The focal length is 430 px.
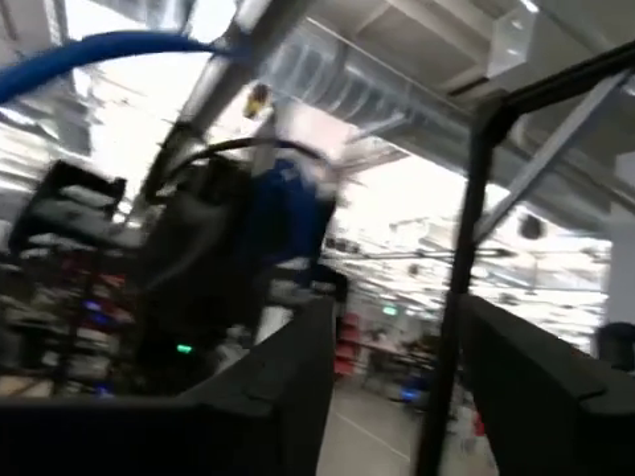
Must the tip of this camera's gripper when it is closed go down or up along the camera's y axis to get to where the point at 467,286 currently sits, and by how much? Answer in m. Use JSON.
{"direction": "down", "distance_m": 0.053}

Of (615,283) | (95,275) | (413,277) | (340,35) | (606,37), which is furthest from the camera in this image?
(413,277)

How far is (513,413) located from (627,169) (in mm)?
4187

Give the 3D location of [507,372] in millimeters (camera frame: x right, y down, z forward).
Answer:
(35, 25, 76)

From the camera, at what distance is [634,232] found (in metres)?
3.18

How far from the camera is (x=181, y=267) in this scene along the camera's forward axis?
207 mm

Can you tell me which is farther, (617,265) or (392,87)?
(617,265)

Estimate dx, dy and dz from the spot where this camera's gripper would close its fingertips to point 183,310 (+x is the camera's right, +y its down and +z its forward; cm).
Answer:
(-8.5, 1.5, 10.6)

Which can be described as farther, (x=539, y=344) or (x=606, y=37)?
(x=606, y=37)

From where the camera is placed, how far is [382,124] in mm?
2961

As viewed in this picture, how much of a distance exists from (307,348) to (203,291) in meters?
0.14

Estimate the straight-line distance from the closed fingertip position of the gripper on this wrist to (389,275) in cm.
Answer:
524.5

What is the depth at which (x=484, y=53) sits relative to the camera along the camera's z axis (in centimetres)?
244.1

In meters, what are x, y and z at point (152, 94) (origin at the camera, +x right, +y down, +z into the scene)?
(-1.377, -1.212, 3.762)

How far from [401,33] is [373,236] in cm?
288.4

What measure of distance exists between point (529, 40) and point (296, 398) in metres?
2.04

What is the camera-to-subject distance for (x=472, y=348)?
0.09 meters

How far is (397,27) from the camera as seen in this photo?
259.8cm

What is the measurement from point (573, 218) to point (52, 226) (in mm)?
4193

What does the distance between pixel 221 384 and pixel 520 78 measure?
2.23m

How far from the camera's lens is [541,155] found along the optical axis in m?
0.58

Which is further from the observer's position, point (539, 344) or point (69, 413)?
point (539, 344)

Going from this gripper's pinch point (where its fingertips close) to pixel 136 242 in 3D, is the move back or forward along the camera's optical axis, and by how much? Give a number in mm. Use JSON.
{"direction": "forward", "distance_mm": 127}

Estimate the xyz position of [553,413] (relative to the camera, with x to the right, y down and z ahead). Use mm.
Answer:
(36, 27, 61)

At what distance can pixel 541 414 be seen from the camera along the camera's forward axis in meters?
0.07

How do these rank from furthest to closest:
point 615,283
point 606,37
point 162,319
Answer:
point 615,283
point 606,37
point 162,319

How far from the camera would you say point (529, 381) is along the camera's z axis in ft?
0.22
